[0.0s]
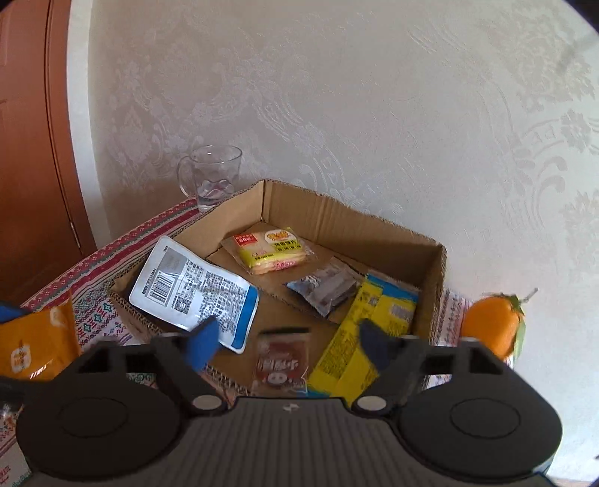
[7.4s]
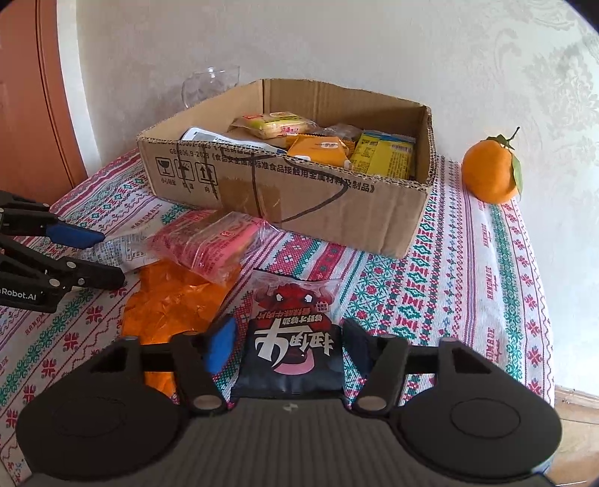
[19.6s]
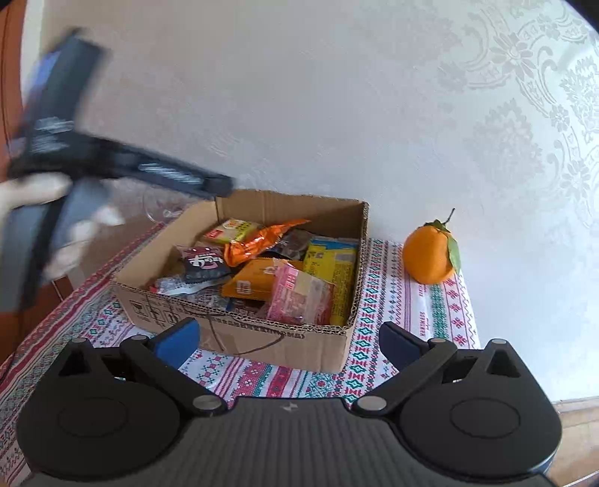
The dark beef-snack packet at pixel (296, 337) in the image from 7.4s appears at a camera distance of one hundred thirty-one millimetres.
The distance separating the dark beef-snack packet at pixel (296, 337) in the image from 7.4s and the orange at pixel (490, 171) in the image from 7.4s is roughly three hundred six millimetres.
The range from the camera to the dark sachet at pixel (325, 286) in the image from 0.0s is two hundred eighty-nine millimetres.
